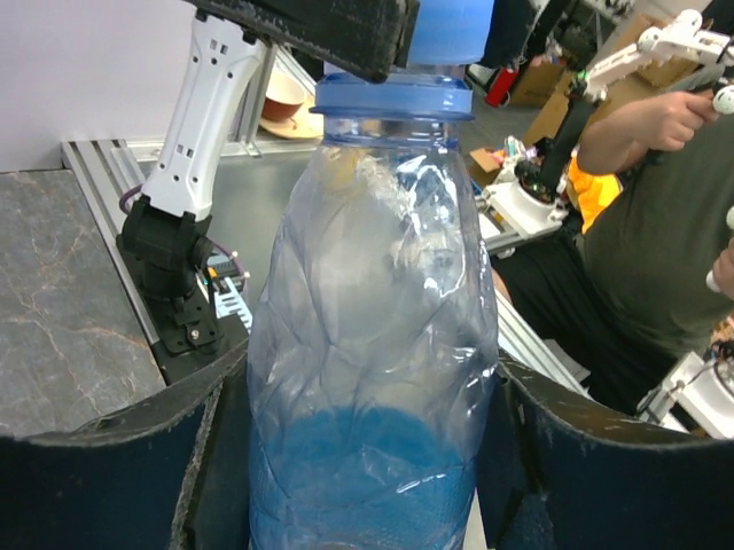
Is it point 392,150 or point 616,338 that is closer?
point 392,150

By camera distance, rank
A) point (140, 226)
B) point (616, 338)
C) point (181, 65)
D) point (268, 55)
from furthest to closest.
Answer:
point (616, 338) → point (268, 55) → point (181, 65) → point (140, 226)

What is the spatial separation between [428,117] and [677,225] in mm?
977

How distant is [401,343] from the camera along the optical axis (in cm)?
8.2

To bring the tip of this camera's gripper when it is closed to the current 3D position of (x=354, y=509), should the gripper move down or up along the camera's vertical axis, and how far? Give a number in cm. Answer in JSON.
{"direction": "down", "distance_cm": 2.5}

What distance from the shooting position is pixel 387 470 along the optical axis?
0.082 m

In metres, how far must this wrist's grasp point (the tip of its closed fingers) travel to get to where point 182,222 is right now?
0.384

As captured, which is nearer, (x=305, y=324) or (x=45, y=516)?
(x=45, y=516)

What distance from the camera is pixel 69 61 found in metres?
0.598

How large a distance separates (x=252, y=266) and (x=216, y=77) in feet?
0.979

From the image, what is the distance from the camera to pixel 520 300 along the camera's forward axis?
102.3cm

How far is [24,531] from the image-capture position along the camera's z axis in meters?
0.029

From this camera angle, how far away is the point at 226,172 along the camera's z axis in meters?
0.778

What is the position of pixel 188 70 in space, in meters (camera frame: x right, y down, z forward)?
(-0.178, -0.198, 0.427)

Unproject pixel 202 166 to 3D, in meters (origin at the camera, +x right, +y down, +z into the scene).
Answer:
(-0.174, -0.112, 0.453)

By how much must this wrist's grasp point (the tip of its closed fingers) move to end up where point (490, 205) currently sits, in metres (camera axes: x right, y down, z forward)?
(0.264, -0.179, 0.862)

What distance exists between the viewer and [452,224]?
86 millimetres

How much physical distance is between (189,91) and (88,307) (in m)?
0.286

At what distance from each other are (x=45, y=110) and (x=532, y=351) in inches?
33.40

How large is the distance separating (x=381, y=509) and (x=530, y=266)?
100.3 cm

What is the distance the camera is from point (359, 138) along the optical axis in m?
0.082

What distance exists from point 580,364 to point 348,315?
1.158m

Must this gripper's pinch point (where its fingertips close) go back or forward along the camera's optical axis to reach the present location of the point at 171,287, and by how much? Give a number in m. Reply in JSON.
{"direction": "forward", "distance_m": 0.389}

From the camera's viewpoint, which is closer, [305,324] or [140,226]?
[305,324]

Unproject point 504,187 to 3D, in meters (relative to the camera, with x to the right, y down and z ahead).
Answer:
(0.293, -0.202, 1.010)

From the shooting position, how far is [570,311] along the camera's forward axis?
102.5 centimetres

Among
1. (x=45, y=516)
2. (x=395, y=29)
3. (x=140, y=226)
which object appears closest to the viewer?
(x=45, y=516)
